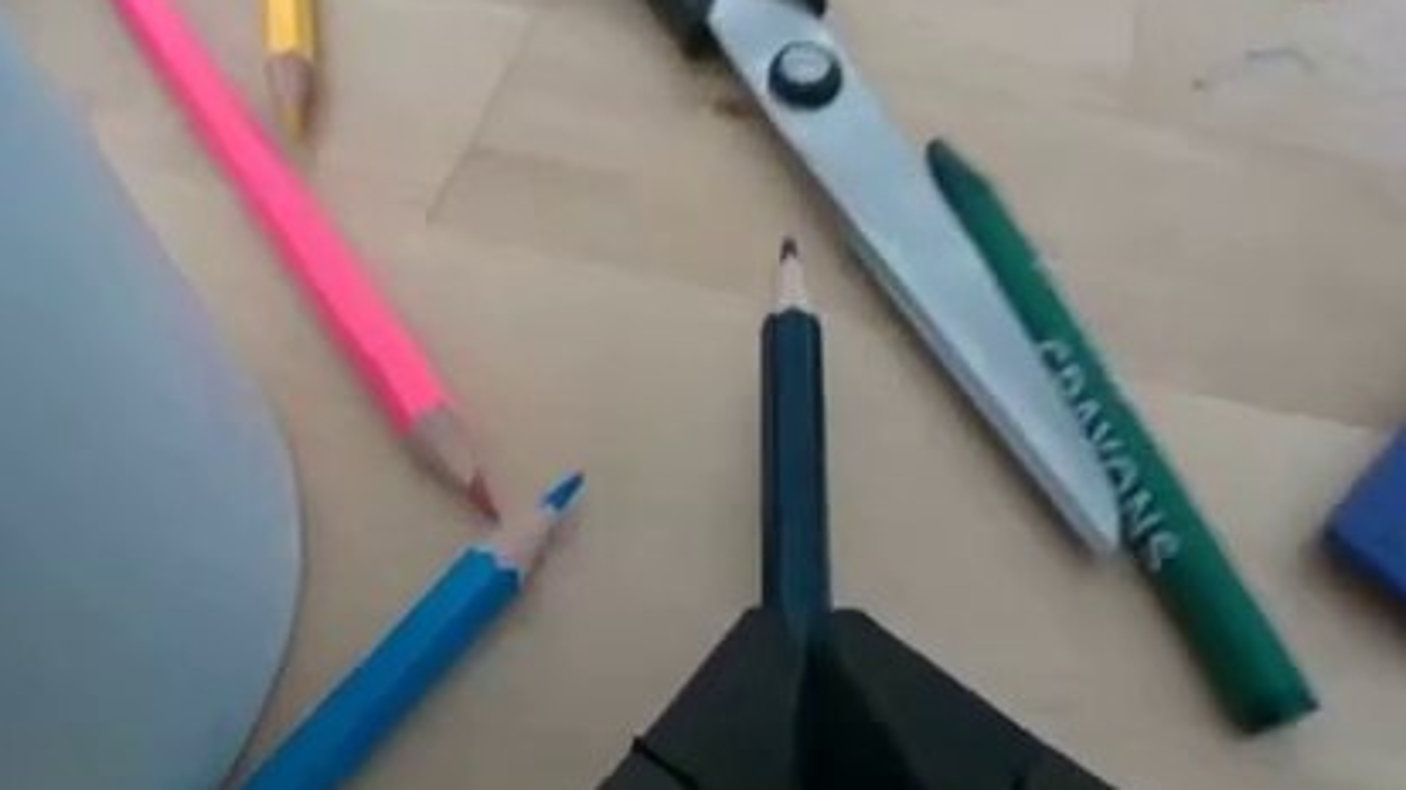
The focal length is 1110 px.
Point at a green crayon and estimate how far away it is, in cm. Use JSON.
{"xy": [1128, 481], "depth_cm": 13.1}
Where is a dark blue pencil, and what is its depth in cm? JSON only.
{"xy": [794, 434], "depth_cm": 13.2}
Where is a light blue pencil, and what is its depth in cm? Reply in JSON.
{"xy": [376, 686], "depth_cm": 12.2}
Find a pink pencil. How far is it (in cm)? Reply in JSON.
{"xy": [257, 158], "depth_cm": 16.0}
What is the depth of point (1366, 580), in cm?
12.8
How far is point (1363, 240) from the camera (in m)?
0.150
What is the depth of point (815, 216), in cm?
15.5
